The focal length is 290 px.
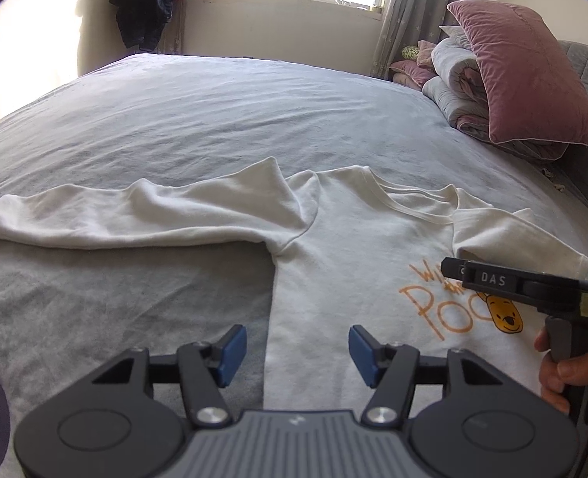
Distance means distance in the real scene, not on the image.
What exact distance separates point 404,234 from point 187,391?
0.255 meters

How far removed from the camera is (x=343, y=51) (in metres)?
1.932

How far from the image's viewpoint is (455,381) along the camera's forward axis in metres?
0.065

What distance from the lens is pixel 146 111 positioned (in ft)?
1.557

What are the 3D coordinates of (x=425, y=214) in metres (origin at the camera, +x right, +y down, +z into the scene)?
(0.147, -0.030, 0.300)

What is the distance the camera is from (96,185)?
0.283m

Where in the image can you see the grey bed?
(206, 117)

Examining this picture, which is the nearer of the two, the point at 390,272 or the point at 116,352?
the point at 116,352

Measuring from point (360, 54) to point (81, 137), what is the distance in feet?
7.229

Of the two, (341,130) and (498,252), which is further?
(341,130)

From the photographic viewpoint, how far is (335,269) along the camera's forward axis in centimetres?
22.3

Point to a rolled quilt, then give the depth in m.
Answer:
(460, 68), 0.678 m

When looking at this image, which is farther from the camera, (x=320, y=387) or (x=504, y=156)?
(x=504, y=156)

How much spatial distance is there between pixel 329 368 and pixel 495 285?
0.399 ft

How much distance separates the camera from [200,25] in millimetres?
1831

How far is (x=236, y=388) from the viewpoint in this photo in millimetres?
148

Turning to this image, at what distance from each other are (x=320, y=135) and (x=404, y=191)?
18.2 centimetres

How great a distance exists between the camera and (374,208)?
306mm

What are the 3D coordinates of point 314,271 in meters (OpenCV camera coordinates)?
(0.016, 0.025, 0.218)
